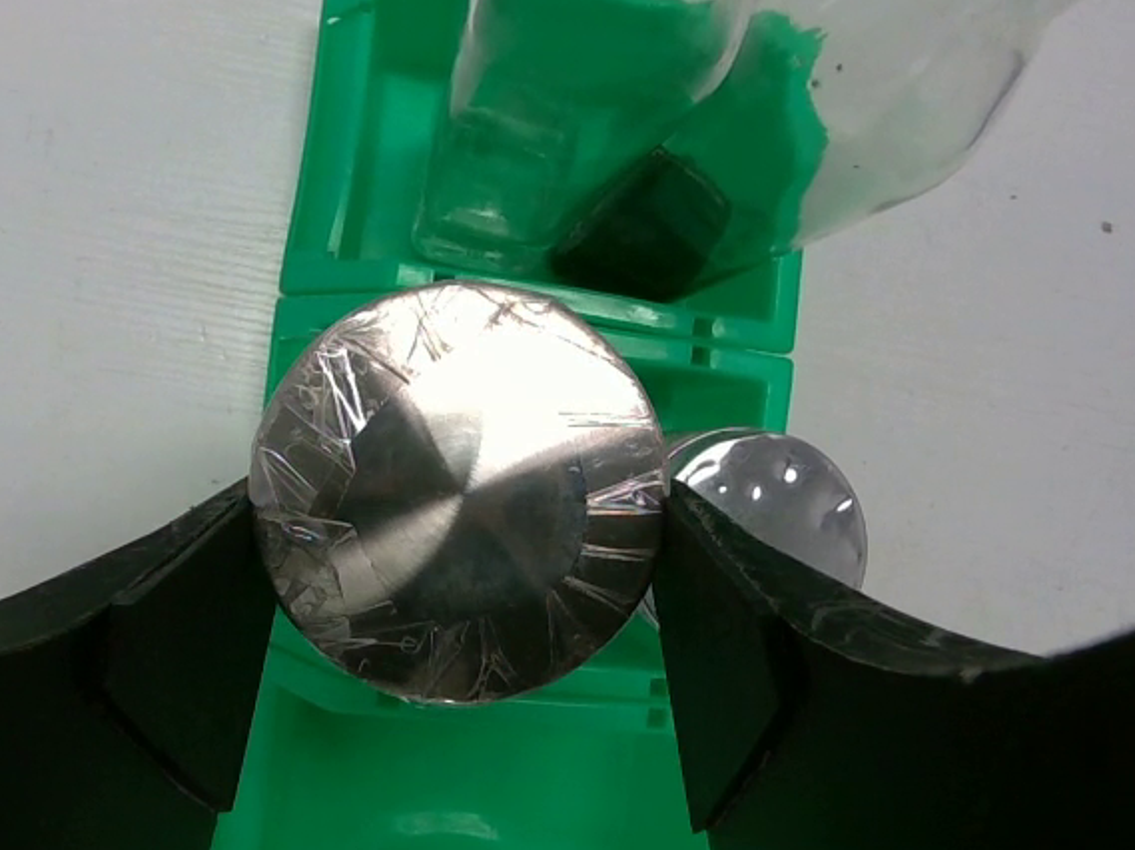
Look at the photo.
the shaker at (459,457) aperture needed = 67 mm
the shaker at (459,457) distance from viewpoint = 122 mm
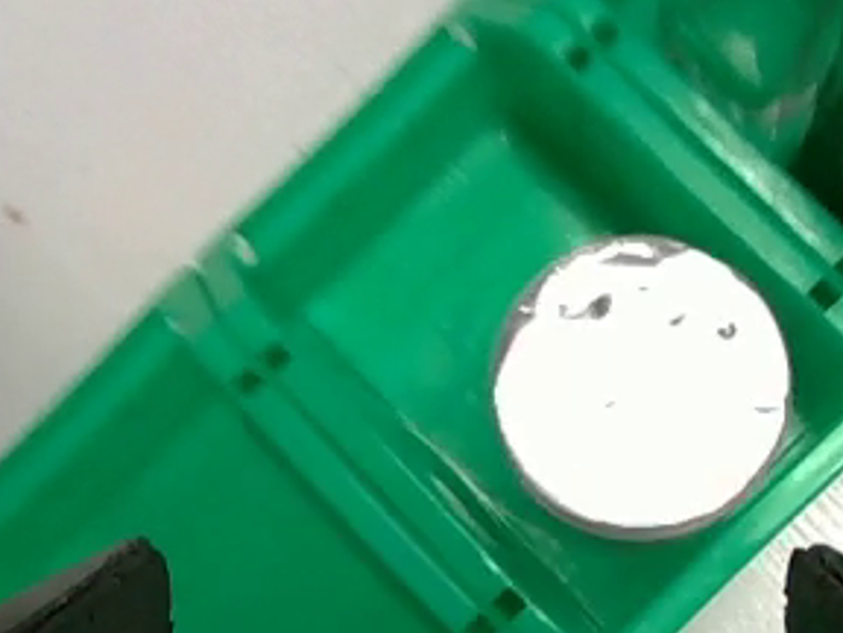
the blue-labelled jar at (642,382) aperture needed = 57 mm
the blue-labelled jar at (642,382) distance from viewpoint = 218 mm
